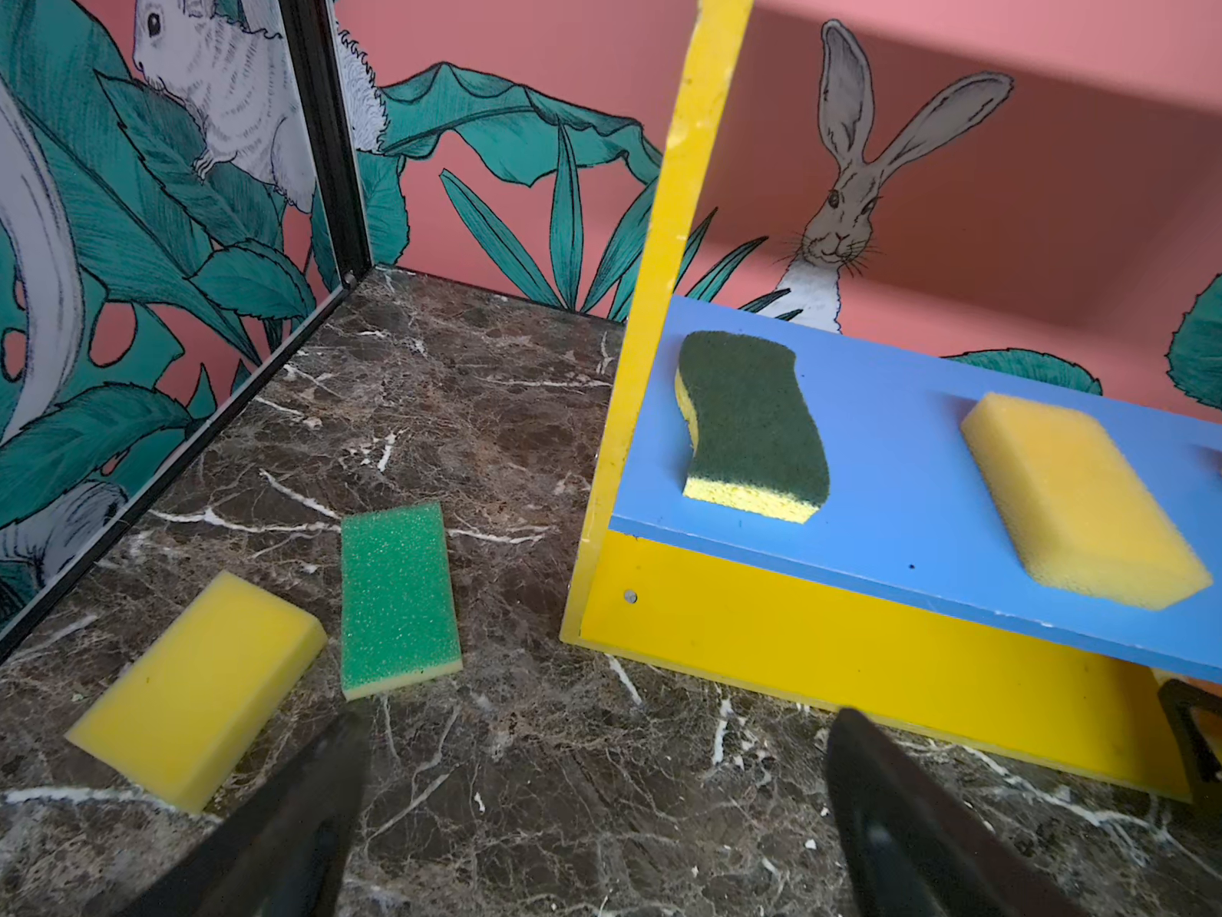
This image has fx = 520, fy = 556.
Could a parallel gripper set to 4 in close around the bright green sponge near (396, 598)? yep
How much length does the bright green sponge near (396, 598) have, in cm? 11.4 cm
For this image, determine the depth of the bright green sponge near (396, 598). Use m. 0.337 m
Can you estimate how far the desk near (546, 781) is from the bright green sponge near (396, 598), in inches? 5.5 in
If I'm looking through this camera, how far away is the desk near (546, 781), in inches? 11.8 in
